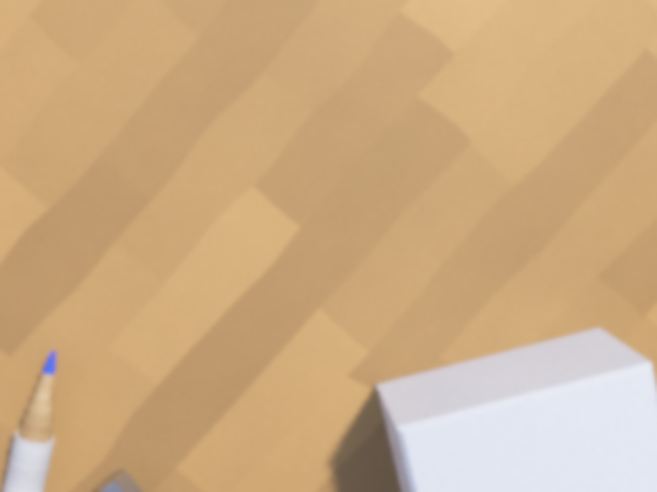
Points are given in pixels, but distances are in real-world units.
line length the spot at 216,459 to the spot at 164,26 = 10.2cm
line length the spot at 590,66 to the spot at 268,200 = 8.0cm
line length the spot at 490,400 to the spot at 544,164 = 5.9cm
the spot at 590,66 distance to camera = 21.8cm
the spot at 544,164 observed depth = 22.1cm
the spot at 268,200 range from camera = 21.6cm
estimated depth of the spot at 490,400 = 19.9cm
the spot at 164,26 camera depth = 20.8cm
